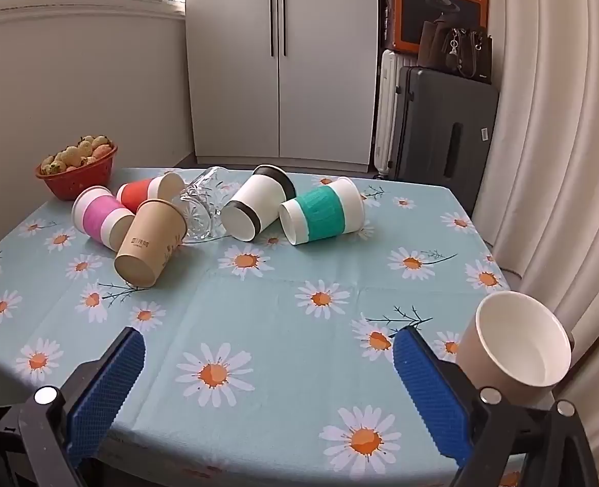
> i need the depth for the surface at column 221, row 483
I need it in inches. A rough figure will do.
8 in.
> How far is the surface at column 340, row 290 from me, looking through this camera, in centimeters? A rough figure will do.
33 cm.
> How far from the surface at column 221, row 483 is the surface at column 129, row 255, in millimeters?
238 mm.
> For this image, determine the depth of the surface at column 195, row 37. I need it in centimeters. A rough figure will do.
135 cm.
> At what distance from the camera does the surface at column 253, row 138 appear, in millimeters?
1680 mm.
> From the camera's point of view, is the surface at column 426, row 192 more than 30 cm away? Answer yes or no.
Yes.
